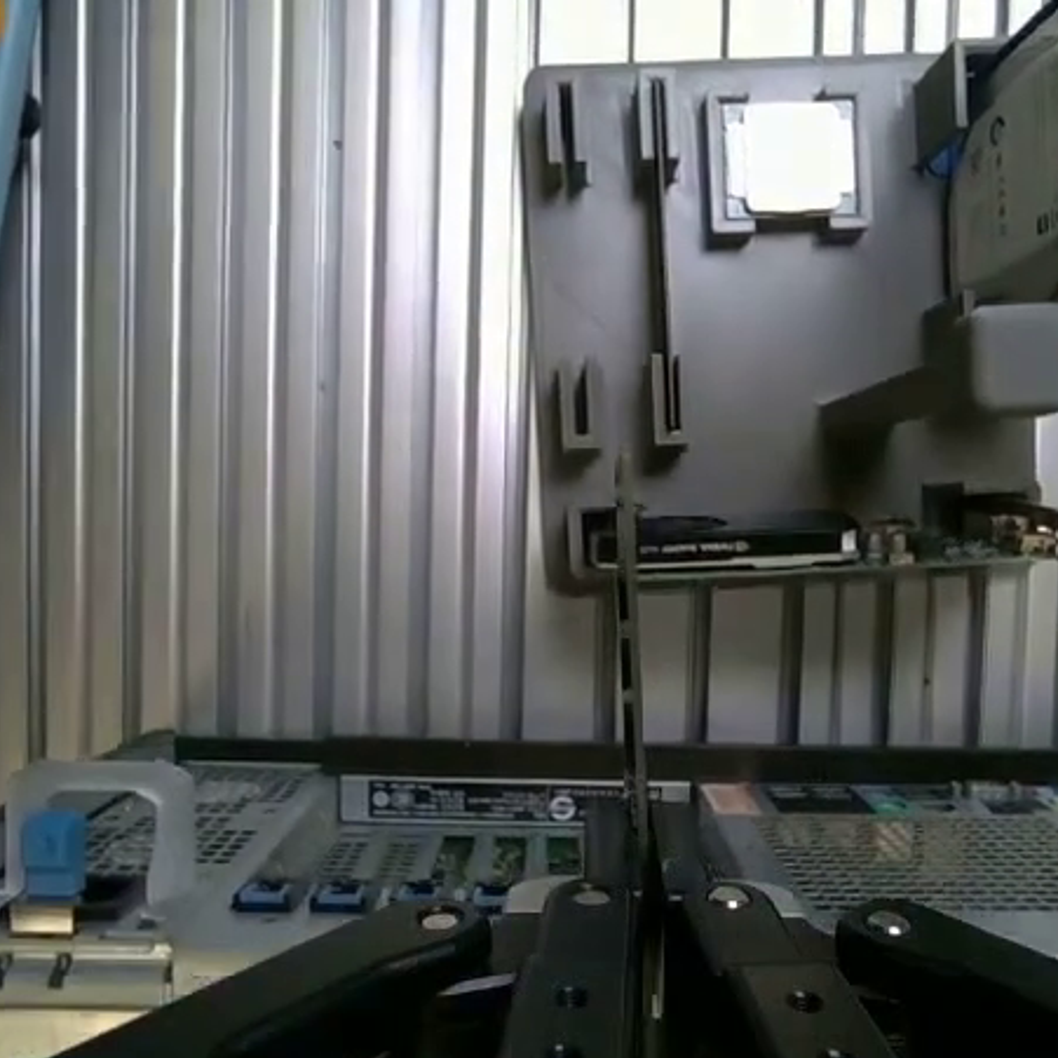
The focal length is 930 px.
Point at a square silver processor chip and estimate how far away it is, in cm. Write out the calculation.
Location: (789, 151)
Endpoints: (726, 162), (855, 156)
Size in pixels = sqrt((855 - 726)**2 + (162 - 156)**2) = 129 px
Physical size ~ 5.1 cm
Distance from the camera = focal length * physical size / size in pixels = 930 * 5.1 / 129 = 36.8 cm
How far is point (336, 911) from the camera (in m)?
0.246
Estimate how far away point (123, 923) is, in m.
0.233
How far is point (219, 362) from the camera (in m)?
0.380
